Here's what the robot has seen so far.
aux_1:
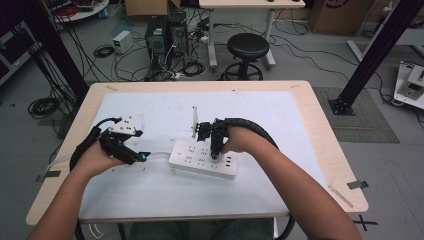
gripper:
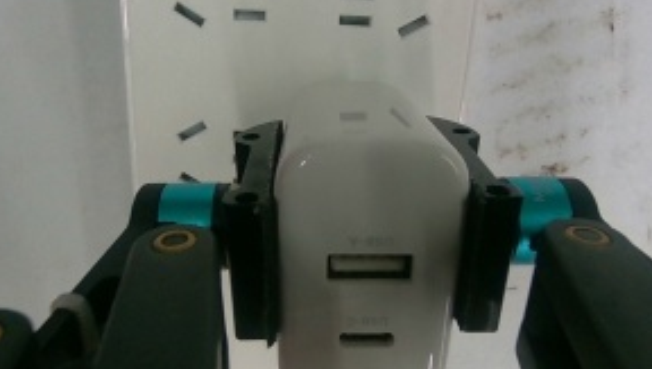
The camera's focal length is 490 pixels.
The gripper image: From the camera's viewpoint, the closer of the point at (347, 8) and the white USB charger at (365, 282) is the white USB charger at (365, 282).
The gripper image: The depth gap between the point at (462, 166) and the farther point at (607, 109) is three inches.
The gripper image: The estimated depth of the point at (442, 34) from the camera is five inches.
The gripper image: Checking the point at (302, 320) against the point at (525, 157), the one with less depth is the point at (302, 320).
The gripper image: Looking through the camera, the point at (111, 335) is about two inches away.
